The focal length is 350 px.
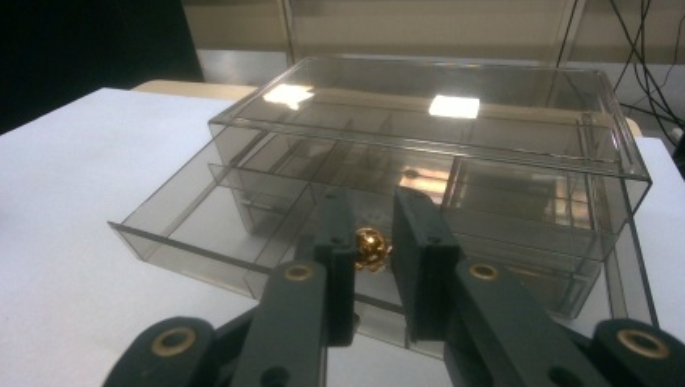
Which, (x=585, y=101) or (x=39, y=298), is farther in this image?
(x=39, y=298)

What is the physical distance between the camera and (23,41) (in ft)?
2.933

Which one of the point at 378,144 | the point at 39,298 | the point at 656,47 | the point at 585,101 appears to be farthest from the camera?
the point at 656,47

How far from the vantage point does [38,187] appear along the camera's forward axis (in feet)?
1.259

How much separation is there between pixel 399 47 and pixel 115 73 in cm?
105.0

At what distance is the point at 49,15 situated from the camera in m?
0.925

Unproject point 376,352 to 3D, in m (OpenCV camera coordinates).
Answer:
(0.020, 0.094, 0.208)

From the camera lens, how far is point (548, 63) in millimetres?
1338

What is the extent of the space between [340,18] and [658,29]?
112.2 centimetres

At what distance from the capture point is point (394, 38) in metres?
1.452

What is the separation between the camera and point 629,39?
1.214m

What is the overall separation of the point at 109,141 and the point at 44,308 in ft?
0.864

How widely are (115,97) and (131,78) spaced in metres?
0.698

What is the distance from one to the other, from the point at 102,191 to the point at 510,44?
143.4 cm

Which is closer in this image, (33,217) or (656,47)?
(33,217)

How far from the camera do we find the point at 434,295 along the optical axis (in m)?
0.077

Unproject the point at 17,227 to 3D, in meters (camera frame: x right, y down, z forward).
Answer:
(-0.309, 0.032, 0.331)

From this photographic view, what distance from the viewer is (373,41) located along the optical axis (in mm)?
1490

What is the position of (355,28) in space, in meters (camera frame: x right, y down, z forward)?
(0.055, -0.698, 1.481)

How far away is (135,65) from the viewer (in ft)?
3.762

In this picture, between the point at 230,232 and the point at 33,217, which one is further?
the point at 33,217

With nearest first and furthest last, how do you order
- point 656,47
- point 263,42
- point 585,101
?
point 585,101 < point 656,47 < point 263,42

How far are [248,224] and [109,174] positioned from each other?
0.728ft
